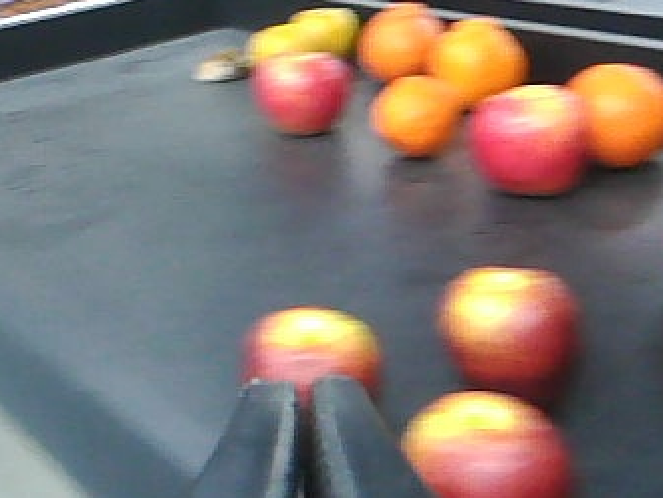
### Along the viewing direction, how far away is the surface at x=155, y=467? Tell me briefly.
Around 17.9 in.

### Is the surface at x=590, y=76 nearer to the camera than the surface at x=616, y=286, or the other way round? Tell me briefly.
The surface at x=616, y=286 sits closer.

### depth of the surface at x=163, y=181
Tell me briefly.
37.0 in, roughly.

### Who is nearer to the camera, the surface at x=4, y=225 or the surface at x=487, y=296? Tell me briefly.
The surface at x=487, y=296.

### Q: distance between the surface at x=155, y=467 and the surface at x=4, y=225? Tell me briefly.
Estimated: 19.0 in.

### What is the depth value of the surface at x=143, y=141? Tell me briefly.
41.4 in.

